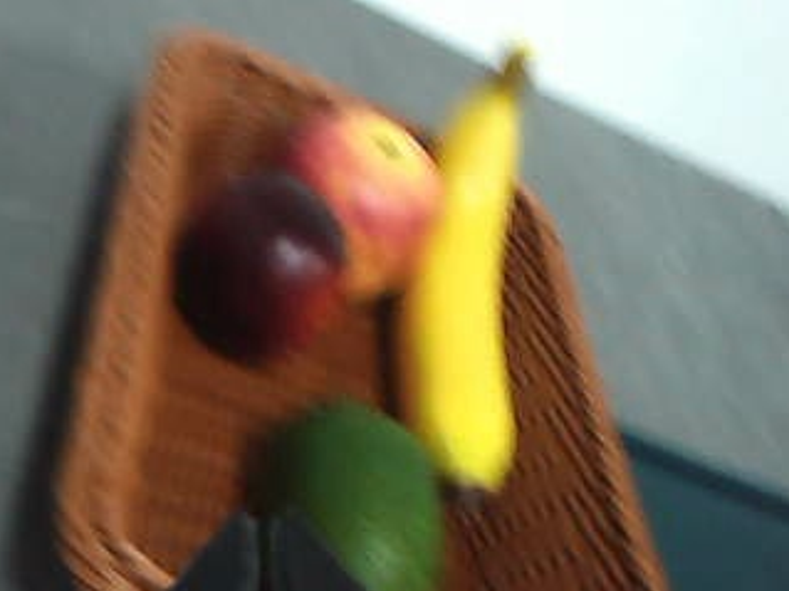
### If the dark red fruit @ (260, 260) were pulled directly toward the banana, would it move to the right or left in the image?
Right

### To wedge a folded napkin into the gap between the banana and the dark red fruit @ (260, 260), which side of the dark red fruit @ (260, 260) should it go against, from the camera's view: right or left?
Right

